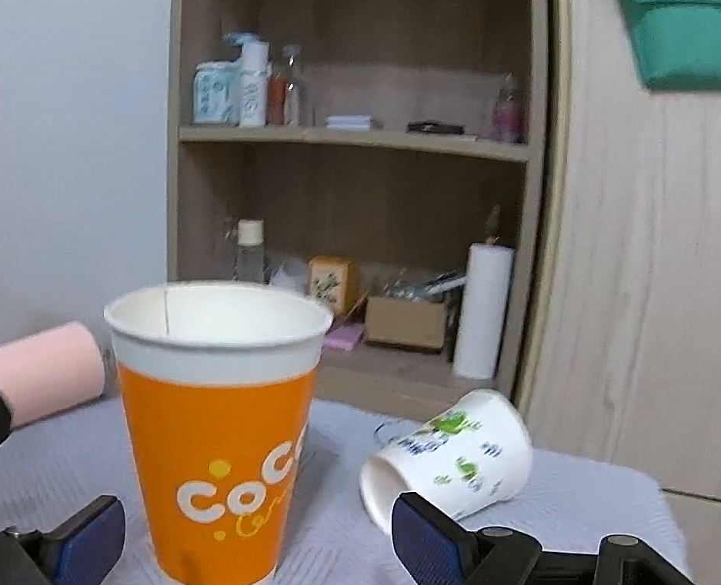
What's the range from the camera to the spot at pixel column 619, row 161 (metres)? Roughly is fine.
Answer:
0.57 m.
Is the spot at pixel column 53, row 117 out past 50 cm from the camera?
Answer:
Yep.
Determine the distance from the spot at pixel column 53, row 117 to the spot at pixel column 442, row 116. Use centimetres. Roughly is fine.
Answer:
89 cm.
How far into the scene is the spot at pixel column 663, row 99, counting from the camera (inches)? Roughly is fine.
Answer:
21 in.
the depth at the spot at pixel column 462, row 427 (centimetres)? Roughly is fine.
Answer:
30 cm.
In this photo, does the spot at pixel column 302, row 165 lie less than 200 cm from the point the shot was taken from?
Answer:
Yep.
